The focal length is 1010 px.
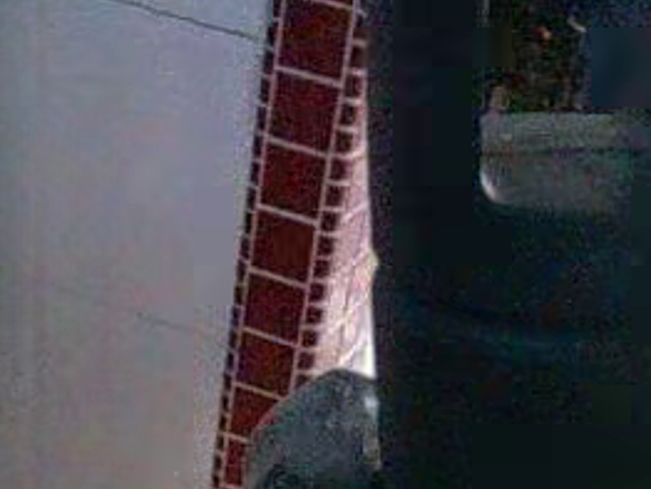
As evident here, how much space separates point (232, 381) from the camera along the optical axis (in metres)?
0.828

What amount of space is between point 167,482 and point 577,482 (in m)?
0.884

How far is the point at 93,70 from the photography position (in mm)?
805

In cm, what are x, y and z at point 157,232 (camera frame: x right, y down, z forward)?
(-13.1, -0.8, 82.7)

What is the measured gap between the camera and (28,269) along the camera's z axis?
0.891m

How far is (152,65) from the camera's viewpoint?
30.79 inches

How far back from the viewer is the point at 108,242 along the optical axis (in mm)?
849

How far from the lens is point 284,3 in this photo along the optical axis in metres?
0.715

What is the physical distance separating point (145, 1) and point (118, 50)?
0.148 feet

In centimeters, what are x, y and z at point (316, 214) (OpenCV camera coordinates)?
(-0.5, -2.1, 75.2)

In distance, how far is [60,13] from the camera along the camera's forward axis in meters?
0.800

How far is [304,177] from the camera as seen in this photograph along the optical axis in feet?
2.450

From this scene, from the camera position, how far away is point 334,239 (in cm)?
75.7

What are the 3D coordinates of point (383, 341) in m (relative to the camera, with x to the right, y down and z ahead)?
(0.004, 0.006, 0.063)
